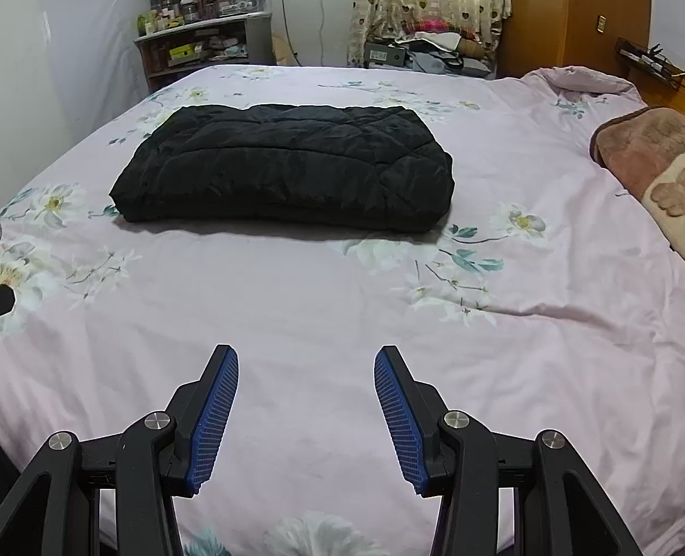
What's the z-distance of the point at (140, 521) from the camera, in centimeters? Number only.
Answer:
4.1
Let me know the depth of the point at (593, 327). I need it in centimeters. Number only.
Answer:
33.3
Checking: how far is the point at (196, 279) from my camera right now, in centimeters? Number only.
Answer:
37.0
